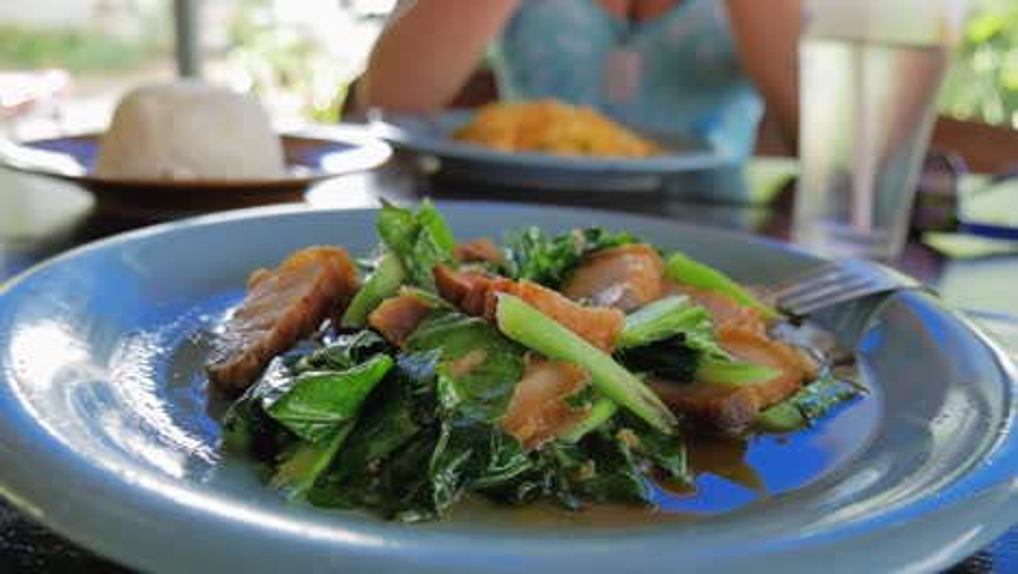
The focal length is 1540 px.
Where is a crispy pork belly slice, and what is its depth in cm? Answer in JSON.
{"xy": [536, 296], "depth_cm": 44.1}
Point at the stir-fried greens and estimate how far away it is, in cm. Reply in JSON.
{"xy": [501, 368], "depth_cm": 42.2}
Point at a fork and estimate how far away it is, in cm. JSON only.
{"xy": [838, 285], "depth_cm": 55.2}
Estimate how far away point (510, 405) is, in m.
0.42
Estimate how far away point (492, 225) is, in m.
0.63
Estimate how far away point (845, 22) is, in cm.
70.8
